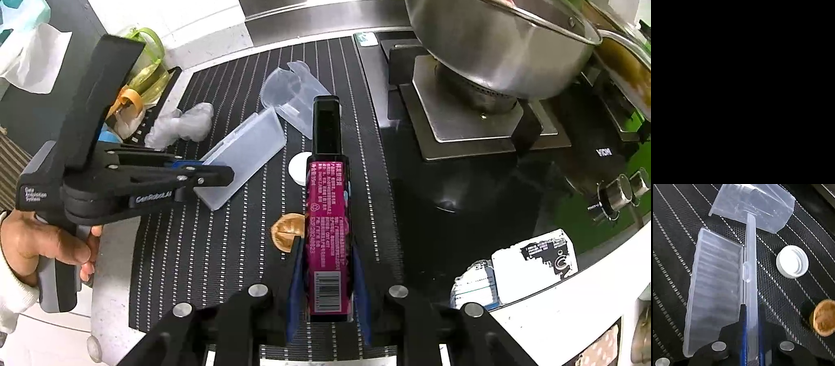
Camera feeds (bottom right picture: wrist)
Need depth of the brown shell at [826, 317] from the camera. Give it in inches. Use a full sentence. The brown shell at [826, 317] appears at a camera distance of 6.4 inches.
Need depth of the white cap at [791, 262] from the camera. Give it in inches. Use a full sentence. The white cap at [791, 262] appears at a camera distance of 6.9 inches.
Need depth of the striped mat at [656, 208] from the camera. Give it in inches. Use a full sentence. The striped mat at [656, 208] appears at a camera distance of 7.1 inches.
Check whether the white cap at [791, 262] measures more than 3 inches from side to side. no
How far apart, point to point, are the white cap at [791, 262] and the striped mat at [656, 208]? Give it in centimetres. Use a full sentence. The 3D distance between the white cap at [791, 262] and the striped mat at [656, 208] comes to 16.2 centimetres.
